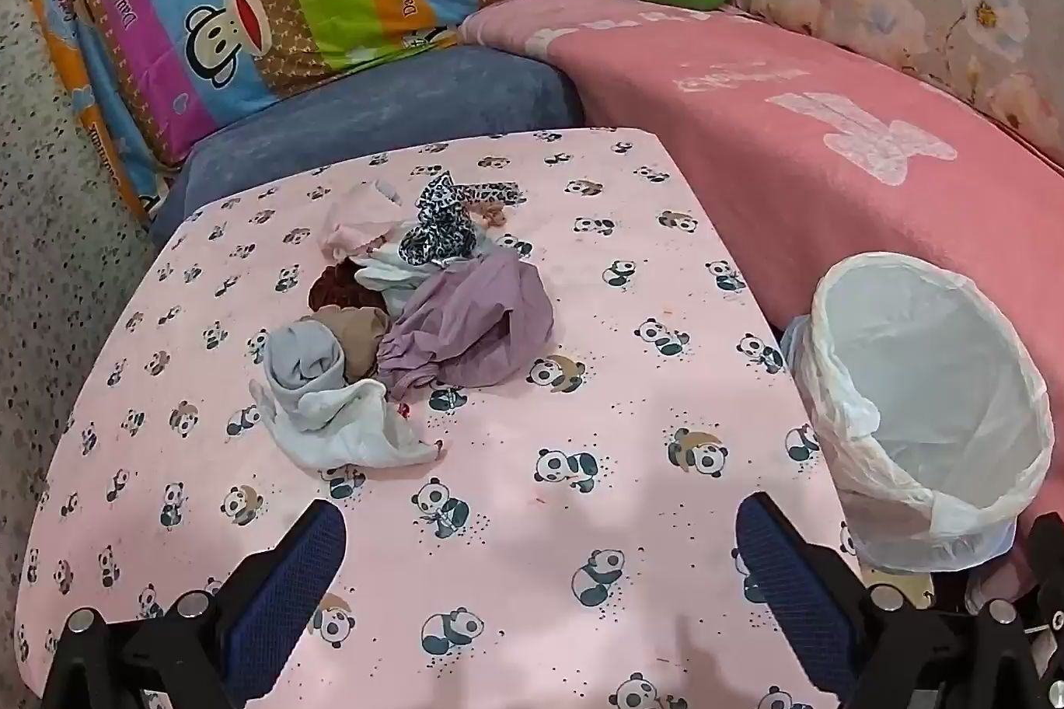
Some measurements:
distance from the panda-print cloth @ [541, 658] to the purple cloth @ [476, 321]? Roughly 17.7 cm.
